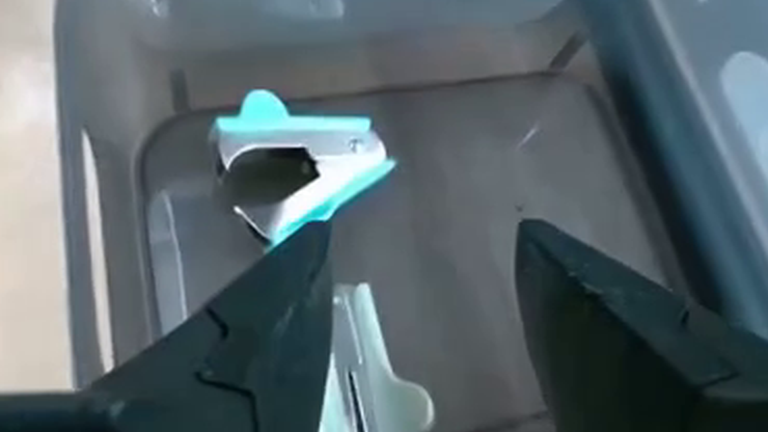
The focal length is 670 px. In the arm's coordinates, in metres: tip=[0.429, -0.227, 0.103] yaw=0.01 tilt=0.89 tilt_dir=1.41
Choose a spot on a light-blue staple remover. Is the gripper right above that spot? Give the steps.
Light-blue staple remover: at (341, 144)
Where the gripper would land: (344, 350)
Offset right in the picture ≈ -0.001 m
Offset up in the picture ≈ 0.063 m
Picture right, in the arm's axes = (cos(yaw), sin(yaw)) = (cos(0.01), sin(0.01)) = (1.000, 0.010)
Picture up, in the arm's axes = (-sin(yaw), cos(yaw)) = (-0.010, 1.000)
Move = offset right × picture right + offset up × picture up = -0.001 × (1.000, 0.010) + 0.063 × (-0.010, 1.000) = (-0.002, 0.063) m
New position = tip + move = (0.429, -0.227) + (-0.002, 0.063) = (0.427, -0.164) m
Distance to move = √((-0.002)² + 0.063²) = 0.063 m
Lined up (within 0.02 m)? 0.063 ≥ 0.02, so no
